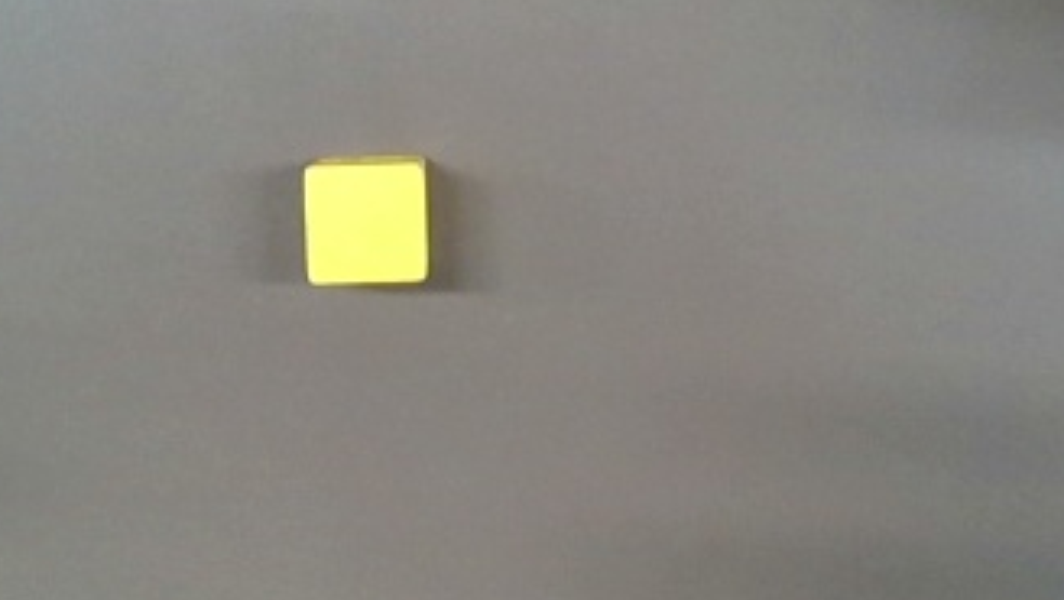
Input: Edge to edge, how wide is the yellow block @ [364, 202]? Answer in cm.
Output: Maybe 4.9 centimeters.
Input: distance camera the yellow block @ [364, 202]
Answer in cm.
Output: The camera is 51.7 centimeters from the yellow block @ [364, 202].
